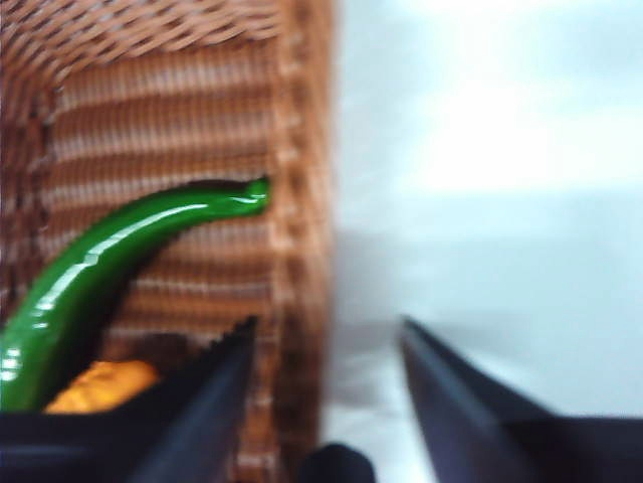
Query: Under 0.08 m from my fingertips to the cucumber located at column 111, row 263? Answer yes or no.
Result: no
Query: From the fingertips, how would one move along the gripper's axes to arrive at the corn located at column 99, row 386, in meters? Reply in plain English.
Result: The fingertips need to go 0.08 m to the left, 0.03 m down and 0.03 m forward.
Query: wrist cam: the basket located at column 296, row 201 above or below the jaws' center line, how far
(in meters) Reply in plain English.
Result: Just 0.04 m up.
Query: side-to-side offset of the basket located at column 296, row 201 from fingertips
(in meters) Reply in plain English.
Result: 0.01 m to the left, approximately.
